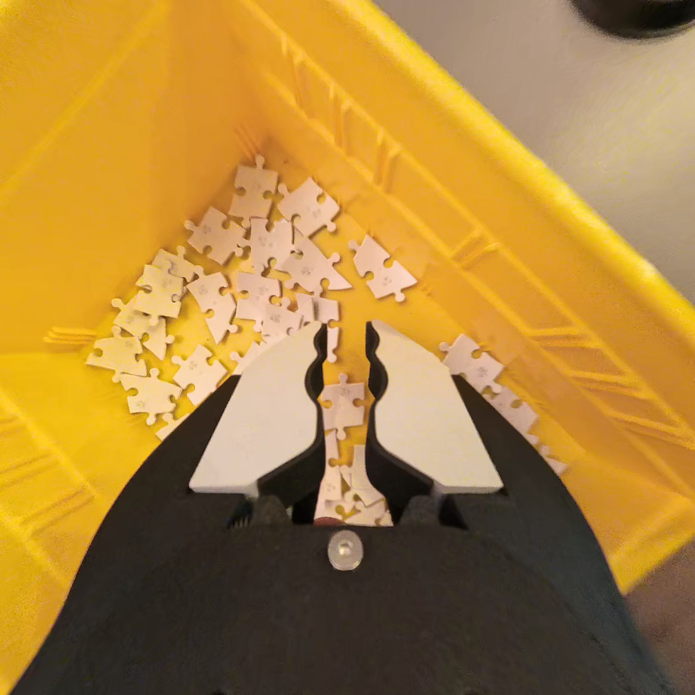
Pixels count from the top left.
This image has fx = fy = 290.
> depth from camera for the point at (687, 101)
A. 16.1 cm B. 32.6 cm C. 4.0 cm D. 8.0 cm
A
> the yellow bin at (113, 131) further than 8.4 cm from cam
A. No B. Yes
B
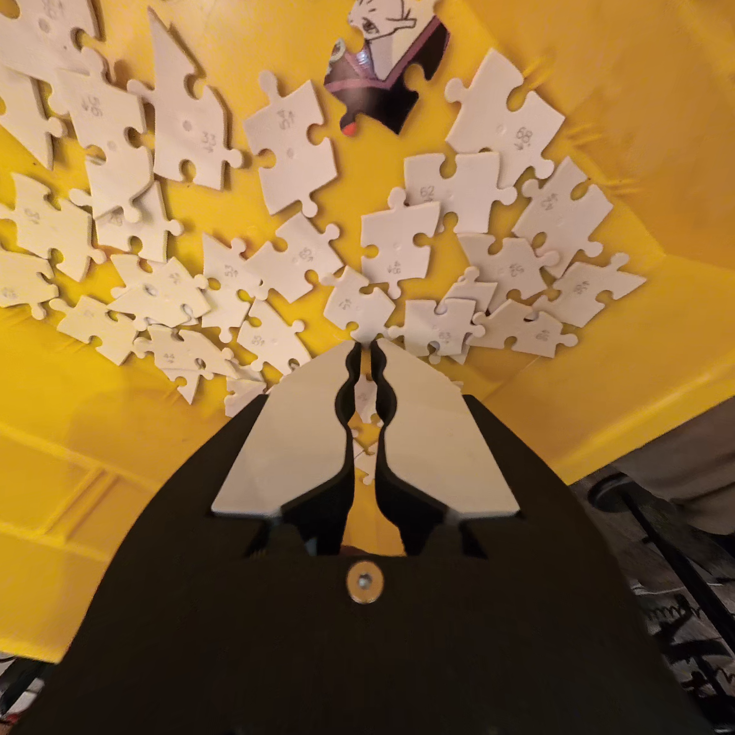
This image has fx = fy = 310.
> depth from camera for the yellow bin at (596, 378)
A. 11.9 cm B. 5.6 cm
A
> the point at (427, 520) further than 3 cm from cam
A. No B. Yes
B
